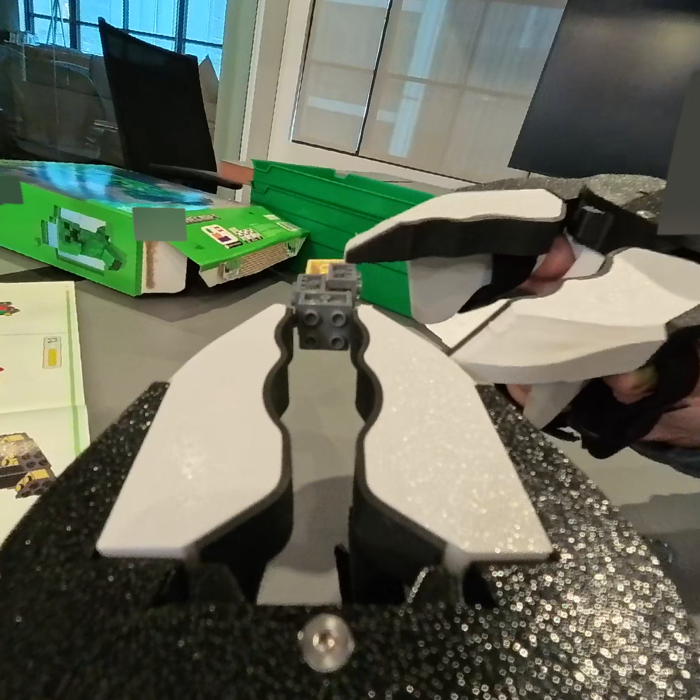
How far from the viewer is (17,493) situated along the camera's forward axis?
0.178 meters

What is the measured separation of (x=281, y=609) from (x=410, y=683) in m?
0.016

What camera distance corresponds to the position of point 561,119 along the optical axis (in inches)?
93.01

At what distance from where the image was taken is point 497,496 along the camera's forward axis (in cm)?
7.4

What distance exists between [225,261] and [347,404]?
0.178 metres

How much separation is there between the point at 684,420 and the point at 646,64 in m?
2.771

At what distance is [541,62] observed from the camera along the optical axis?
350.2 cm

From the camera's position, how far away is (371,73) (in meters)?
3.869

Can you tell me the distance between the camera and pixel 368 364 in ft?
0.334

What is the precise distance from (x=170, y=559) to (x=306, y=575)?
0.487ft

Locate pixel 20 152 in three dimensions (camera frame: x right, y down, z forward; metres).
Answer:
(-2.475, -1.475, 3.041)

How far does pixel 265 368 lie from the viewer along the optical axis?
9.8 centimetres

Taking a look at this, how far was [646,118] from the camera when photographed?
2250 mm

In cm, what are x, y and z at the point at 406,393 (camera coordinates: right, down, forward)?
(1.1, 0.9, 9.4)

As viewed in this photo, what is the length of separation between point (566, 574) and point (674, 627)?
13 mm

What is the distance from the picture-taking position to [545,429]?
6.58 inches

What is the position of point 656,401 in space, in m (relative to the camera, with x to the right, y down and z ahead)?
(0.098, 0.017, 0.149)
